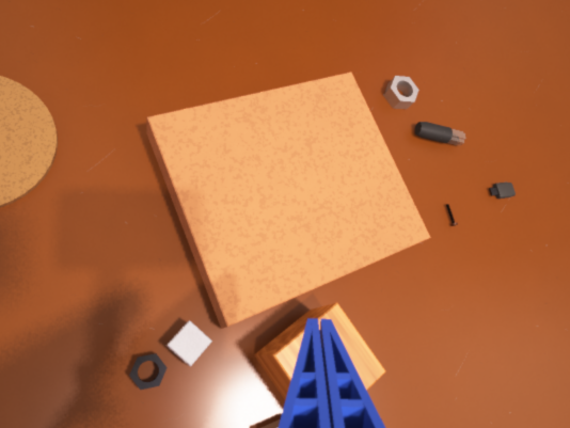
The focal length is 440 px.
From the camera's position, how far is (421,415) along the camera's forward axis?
328 millimetres

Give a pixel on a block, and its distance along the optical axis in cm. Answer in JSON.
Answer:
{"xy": [189, 343], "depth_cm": 27.8}

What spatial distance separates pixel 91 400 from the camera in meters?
0.272

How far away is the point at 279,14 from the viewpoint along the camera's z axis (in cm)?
39.6

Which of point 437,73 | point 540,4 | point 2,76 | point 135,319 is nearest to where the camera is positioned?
point 135,319

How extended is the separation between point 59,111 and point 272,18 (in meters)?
0.195

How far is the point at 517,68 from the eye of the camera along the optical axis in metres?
0.468

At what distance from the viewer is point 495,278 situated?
382mm

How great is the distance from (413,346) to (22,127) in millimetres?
321

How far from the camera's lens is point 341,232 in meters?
0.321

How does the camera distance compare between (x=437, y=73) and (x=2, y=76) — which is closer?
(x=2, y=76)

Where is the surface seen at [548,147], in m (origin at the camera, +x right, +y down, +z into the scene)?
(0.270, -0.068, 0.447)

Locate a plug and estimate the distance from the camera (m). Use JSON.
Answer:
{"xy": [439, 133], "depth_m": 0.394}

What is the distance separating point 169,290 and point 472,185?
28.2cm

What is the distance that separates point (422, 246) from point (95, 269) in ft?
0.823

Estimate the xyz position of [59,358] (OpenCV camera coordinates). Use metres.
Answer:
(-0.136, 0.087, 0.273)

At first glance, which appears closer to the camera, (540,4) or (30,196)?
(30,196)

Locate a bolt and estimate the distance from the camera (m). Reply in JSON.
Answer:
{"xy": [450, 216], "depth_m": 0.383}

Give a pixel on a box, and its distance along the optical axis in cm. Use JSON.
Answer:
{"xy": [283, 191], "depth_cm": 31.7}

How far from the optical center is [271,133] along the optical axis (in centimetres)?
32.8

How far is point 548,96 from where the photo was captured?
1.541 ft

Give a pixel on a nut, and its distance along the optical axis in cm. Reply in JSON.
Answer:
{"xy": [147, 383], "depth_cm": 27.4}
